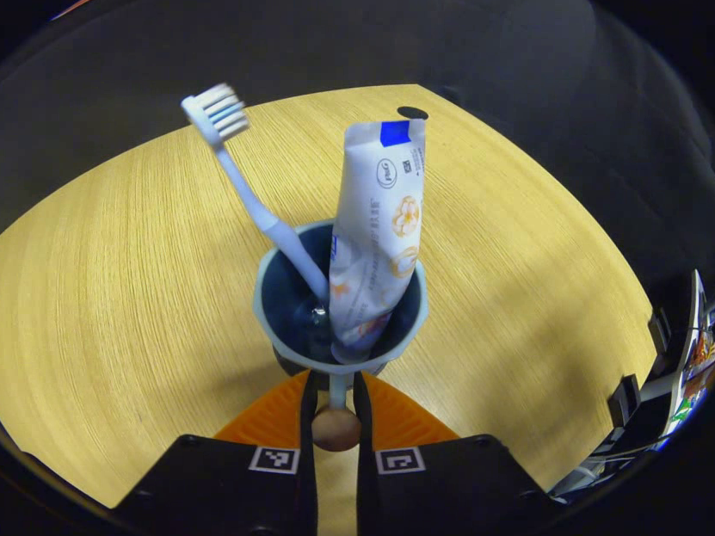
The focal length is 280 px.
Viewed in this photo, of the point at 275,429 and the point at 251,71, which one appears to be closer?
the point at 275,429

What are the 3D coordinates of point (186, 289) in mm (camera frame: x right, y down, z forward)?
(-150, 23, 208)

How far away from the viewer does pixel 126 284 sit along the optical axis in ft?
0.645

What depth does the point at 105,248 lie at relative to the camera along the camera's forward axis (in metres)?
0.207

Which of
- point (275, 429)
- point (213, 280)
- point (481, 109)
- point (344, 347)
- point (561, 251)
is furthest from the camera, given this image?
point (481, 109)

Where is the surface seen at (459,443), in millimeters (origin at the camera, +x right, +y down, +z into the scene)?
(35, 67, 70)

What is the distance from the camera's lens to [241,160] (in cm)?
29.0

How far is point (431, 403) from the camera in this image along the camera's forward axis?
196 millimetres

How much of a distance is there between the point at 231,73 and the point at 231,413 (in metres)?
0.456

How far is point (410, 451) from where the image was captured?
68mm

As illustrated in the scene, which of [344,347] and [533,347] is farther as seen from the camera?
[533,347]

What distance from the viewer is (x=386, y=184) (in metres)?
0.097

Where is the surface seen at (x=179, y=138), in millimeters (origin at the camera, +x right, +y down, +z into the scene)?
(-257, -216, 298)

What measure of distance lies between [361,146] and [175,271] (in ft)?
0.713

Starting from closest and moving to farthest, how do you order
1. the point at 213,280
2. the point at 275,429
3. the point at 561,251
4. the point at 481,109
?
the point at 275,429 < the point at 213,280 < the point at 561,251 < the point at 481,109

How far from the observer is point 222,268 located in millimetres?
224

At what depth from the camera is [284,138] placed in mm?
317

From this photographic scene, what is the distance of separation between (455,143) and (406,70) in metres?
0.215

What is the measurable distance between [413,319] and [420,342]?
10.3cm

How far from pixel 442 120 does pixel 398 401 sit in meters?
0.475

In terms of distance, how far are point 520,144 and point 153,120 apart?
94.2 cm

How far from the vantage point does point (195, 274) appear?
0.217 meters
